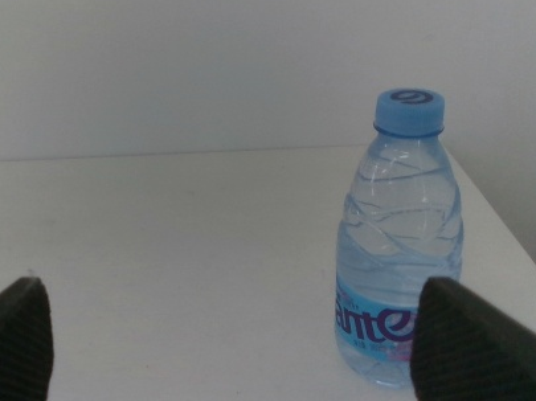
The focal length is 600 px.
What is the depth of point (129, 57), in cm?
60.9
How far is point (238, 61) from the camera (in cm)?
60.7
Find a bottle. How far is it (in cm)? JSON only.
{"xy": [400, 237], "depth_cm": 29.2}
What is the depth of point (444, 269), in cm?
30.0
